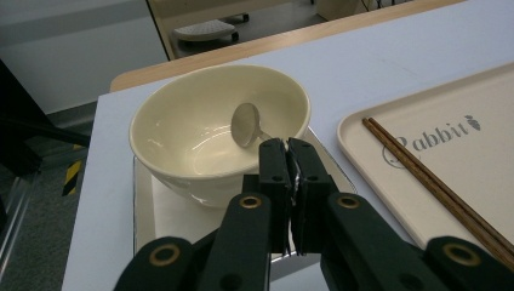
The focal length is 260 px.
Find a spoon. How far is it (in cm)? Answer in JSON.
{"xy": [245, 124], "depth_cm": 23.0}
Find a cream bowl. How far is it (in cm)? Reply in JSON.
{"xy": [184, 147], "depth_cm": 22.0}
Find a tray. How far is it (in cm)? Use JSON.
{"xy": [450, 120], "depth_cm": 24.0}
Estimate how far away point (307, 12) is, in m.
1.98
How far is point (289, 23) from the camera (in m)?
1.87
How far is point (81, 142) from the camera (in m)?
1.15
